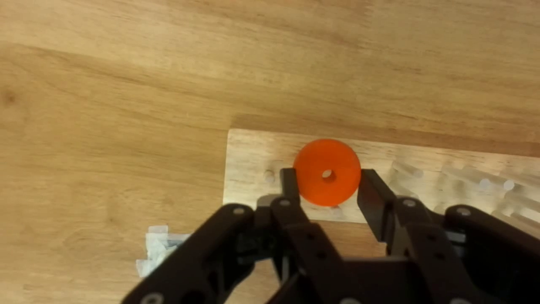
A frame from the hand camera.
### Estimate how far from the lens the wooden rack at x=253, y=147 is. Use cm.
18.7 centimeters.

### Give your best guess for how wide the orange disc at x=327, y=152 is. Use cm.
3.6 centimeters.

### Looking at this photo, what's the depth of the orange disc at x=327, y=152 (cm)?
16.3 centimeters.

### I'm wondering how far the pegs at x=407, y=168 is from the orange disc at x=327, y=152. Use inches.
2.4 inches.

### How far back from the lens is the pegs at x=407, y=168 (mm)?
191 millimeters.

